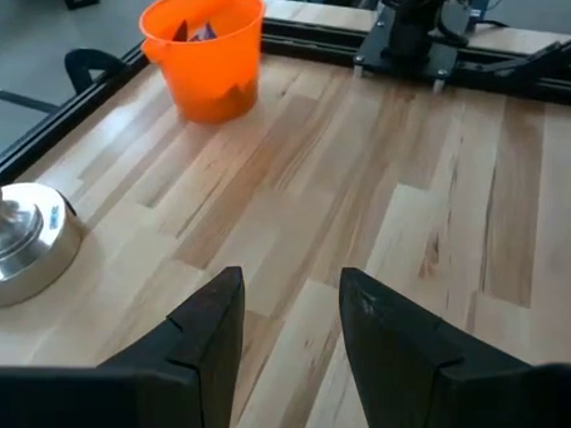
<question>Please report the distance between the lens and point [516, 80]. (Unit: cm)</question>
<answer>52.0 centimetres</answer>
<question>What is the Euclidean distance between point [557, 208] and point [122, 157]? (Unit: cm)</question>
<answer>47.1 centimetres</answer>
<question>What's the camera's distance to point [231, 155]? (Unit: cm)</question>
<answer>47.6 centimetres</answer>
<question>Is distance camera to point [557, 208] smaller than 79 centimetres?</question>
<answer>Yes</answer>
<question>How much farther away does point [281, 216] sit than point [424, 367]? (Unit: cm)</question>
<answer>34.9 centimetres</answer>
<question>Depth estimate for point [122, 157], please. (Unit: cm)</question>
<answer>47.9 centimetres</answer>
